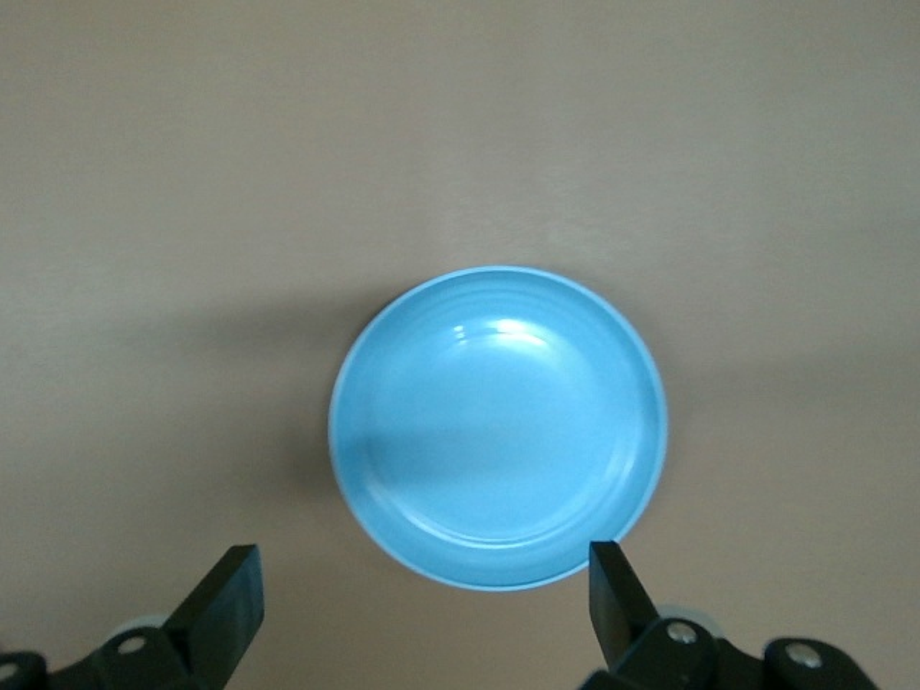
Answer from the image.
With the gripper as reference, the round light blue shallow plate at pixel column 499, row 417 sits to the right.
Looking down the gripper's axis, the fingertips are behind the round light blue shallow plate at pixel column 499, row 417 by 181 millimeters.
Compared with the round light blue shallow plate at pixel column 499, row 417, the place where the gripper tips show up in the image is lower.
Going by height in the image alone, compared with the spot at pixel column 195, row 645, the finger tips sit higher.
